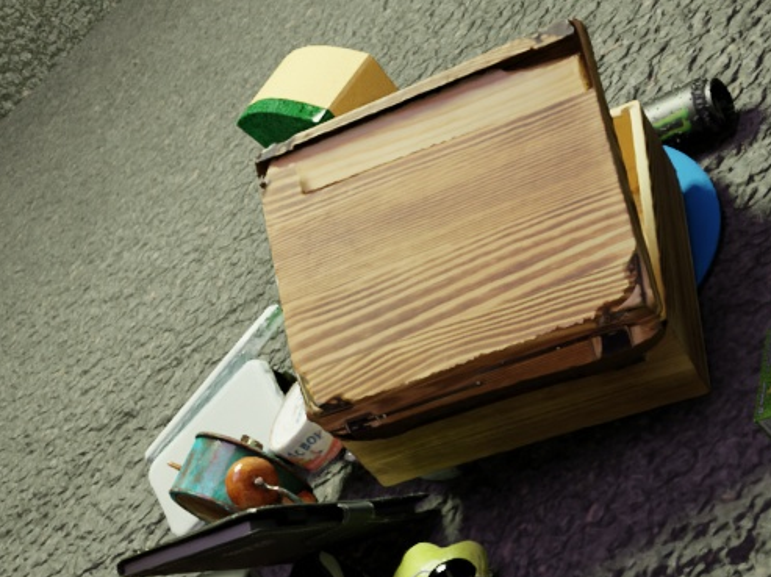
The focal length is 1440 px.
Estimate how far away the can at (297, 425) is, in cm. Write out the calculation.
Edge pixels: (285, 393), (334, 461)
Actual span ≈ 7.3 cm
Span in the image = √((334 − 285)² + (461 − 393)²) = 84 px
Distance = focal length × actual span ÷ span in the image = 1440 × 7.3 ÷ 84 = 125.1 cm
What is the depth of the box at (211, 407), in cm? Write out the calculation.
Edge pixels: (281, 320), (148, 480)
Actual span ≈ 20.6 cm
Span in the image = √((281 − 148)² + (480 − 320)²) = 208 px
Distance = focal length × actual span ÷ span in the image = 1440 × 20.6 ÷ 208 = 142.6 cm
